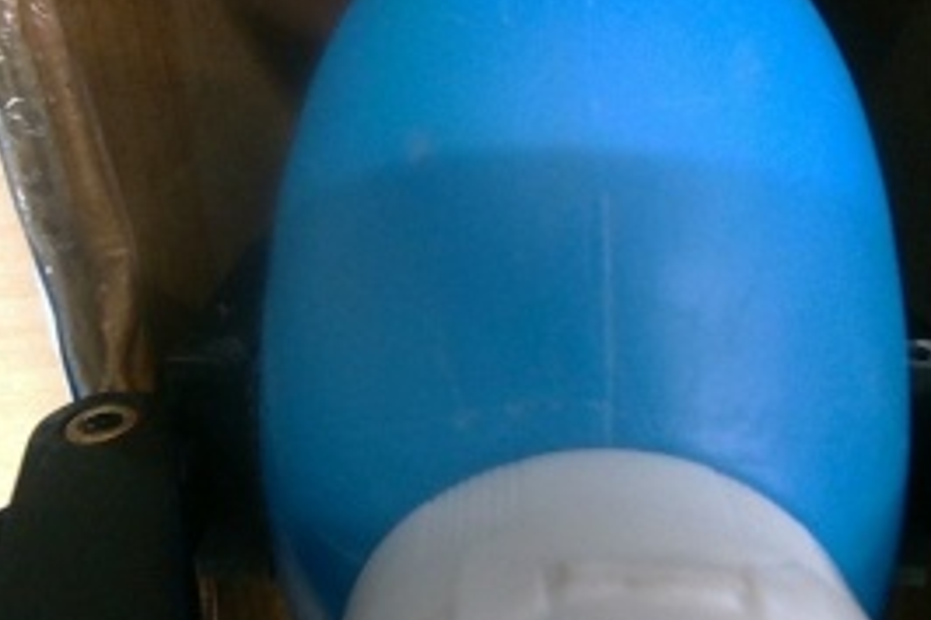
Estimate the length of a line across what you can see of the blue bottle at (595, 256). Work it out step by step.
Real size ≈ 6.0 cm
Edge pixels: (271, 268), (894, 245)
Apparent size = √((894 - 271)² + (268 - 245)²) = 623 px
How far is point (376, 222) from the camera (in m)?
0.067
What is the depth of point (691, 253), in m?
0.064
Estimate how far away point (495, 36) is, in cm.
6.9
